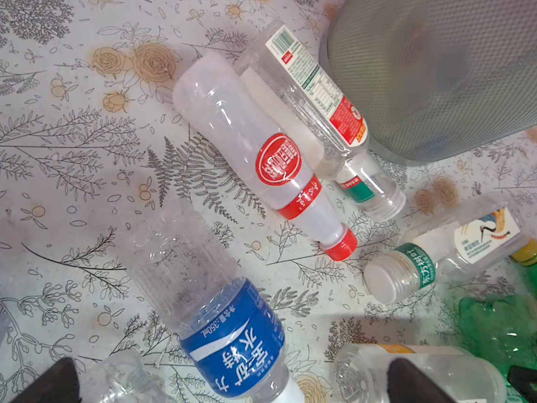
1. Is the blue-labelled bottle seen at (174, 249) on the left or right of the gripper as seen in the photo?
Left.
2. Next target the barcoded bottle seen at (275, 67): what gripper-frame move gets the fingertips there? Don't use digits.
One inch right, two inches up, nine inches forward.
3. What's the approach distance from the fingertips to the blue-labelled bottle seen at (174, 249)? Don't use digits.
Six inches.
